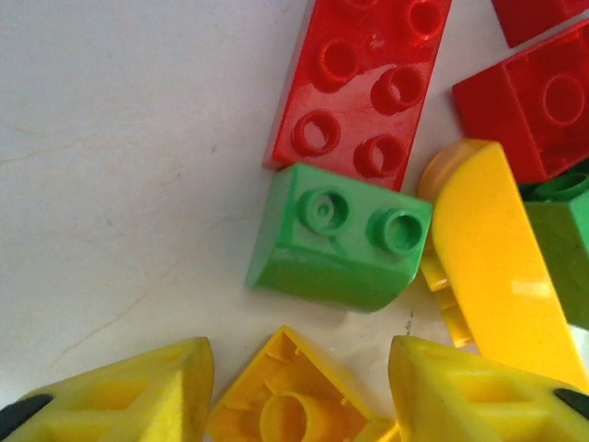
Which way is the green brick at (340, 239) from the fingertips, left or right, and how far? Reply in plain English. -> Best guess: 7 mm to the right.
Sideways and up-down adjustment to point the claw at the upturned yellow brick at (294, 401)? Reply in plain English. -> The offset is 1 mm to the left and 2 mm down.
